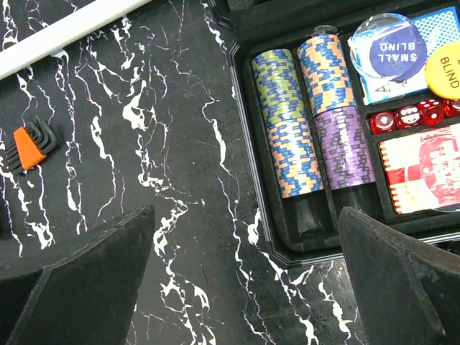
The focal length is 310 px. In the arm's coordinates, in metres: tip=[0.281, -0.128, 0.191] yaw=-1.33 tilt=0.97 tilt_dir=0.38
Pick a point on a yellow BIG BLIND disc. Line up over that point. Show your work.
Yellow BIG BLIND disc: pixel (457, 70)
Going straight down, the gripper lands at: (278, 207)
Error right in the image ≈ 0.154 m
Error up in the image ≈ 0.116 m
Image right, in the arm's axes = (cos(yaw), sin(yaw)) = (cos(-1.33), sin(-1.33)) = (0.238, -0.971)
Image up, in the arm's axes = (-sin(yaw), cos(yaw)) = (0.971, 0.238)
Move = error right * image right + error up * image up = 0.154 * (0.238, -0.971) + 0.116 * (0.971, 0.238) = (0.149, -0.122) m
Target = tip + move = (0.281, -0.128) + (0.149, -0.122) = (0.430, -0.250) m
Length of the move = sqrt(0.149^2 + (-0.122)^2) = 0.193 m
Already lined up (within 0.02 m)? 0.193 >= 0.02, so no
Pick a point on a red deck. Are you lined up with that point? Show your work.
Red deck: pixel (447, 162)
Going straight down, the gripper lands at: (278, 207)
Error right in the image ≈ 0.142 m
Error up in the image ≈ 0.037 m
Image right, in the arm's axes = (cos(yaw), sin(yaw)) = (cos(-1.33), sin(-1.33)) = (0.238, -0.971)
Image up, in the arm's axes = (-sin(yaw), cos(yaw)) = (0.971, 0.238)
Move = error right * image right + error up * image up = 0.142 * (0.238, -0.971) + 0.037 * (0.971, 0.238) = (0.070, -0.129) m
Target = tip + move = (0.281, -0.128) + (0.070, -0.129) = (0.351, -0.257) m
Length of the move = sqrt(0.070^2 + (-0.129)^2) = 0.147 m
Lined up (within 0.02 m)? 0.147 >= 0.02, so no
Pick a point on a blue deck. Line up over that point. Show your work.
Blue deck: pixel (447, 27)
Going straight down, the gripper lands at: (278, 207)
Error right in the image ≈ 0.149 m
Error up in the image ≈ 0.155 m
Image right, in the arm's axes = (cos(yaw), sin(yaw)) = (cos(-1.33), sin(-1.33)) = (0.238, -0.971)
Image up, in the arm's axes = (-sin(yaw), cos(yaw)) = (0.971, 0.238)
Move = error right * image right + error up * image up = 0.149 * (0.238, -0.971) + 0.155 * (0.971, 0.238) = (0.186, -0.108) m
Target = tip + move = (0.281, -0.128) + (0.186, -0.108) = (0.467, -0.236) m
Length of the move = sqrt(0.186^2 + (-0.108)^2) = 0.215 m
Already lined up (within 0.02 m)? 0.215 >= 0.02, so no
